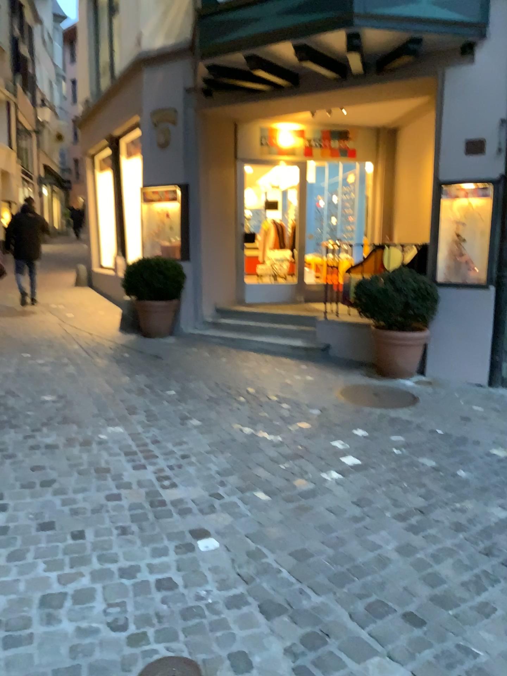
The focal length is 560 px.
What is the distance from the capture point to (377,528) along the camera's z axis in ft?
8.54

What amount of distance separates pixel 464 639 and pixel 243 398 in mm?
2789

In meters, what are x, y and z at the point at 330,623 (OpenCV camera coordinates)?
(0.27, 1.02, 1.94)

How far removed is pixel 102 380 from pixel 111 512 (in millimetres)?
2368

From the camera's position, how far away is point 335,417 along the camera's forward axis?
4180mm

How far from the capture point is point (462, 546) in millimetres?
2469

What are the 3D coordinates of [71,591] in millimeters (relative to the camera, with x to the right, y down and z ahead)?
(-667, 961, 2053)

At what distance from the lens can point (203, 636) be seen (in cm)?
186

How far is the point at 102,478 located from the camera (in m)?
3.02

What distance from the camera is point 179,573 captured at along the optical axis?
219cm

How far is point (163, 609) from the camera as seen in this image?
6.49 feet

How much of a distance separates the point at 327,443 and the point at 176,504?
1.24 m

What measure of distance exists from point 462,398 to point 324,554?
284cm

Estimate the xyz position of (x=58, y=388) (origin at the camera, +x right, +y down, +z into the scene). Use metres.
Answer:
(-1.61, 0.48, 4.62)

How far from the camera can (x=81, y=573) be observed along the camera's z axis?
7.11ft

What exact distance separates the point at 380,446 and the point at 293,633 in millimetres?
1908

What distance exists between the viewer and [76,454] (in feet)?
10.9
